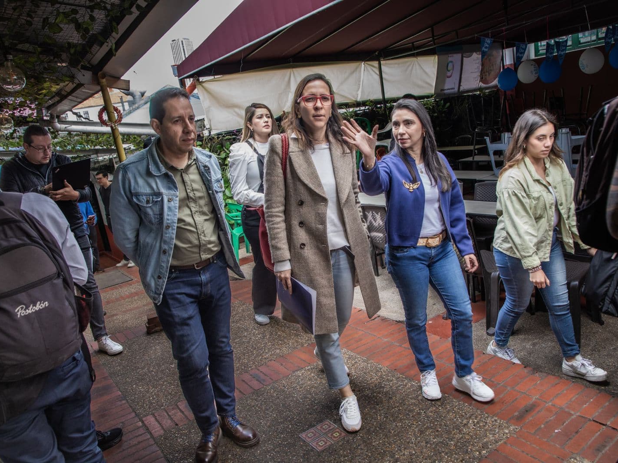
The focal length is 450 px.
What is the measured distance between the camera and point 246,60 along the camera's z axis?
26.3 feet

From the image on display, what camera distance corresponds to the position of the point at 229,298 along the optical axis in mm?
2676

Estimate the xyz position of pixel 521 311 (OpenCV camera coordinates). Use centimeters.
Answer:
(153, 58, 321)

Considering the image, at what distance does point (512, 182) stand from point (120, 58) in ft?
13.2

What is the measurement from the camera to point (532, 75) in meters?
9.33

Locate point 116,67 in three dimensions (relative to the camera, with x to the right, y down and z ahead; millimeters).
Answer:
(-2160, -1835, 5082)

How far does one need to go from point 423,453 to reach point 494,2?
784 centimetres

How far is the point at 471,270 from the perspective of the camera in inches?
112

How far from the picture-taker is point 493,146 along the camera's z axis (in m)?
7.72

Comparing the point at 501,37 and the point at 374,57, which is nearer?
the point at 374,57

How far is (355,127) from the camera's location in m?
2.59

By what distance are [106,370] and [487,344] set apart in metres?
3.29

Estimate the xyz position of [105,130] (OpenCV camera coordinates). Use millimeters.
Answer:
(-4983, -2477, 11105)

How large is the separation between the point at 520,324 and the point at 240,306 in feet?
9.63

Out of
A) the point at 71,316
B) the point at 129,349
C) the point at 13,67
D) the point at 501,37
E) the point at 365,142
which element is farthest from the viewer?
the point at 501,37

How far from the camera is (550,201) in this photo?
117 inches

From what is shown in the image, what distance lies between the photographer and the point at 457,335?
2.78 meters

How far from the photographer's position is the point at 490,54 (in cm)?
949

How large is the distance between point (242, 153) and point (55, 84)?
2.47m

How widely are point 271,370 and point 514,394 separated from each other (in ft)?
5.77

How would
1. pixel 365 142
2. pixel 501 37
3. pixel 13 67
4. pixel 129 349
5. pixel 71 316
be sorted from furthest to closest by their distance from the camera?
pixel 501 37
pixel 129 349
pixel 13 67
pixel 365 142
pixel 71 316

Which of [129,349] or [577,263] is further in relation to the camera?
[129,349]

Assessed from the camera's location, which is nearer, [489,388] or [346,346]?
[489,388]
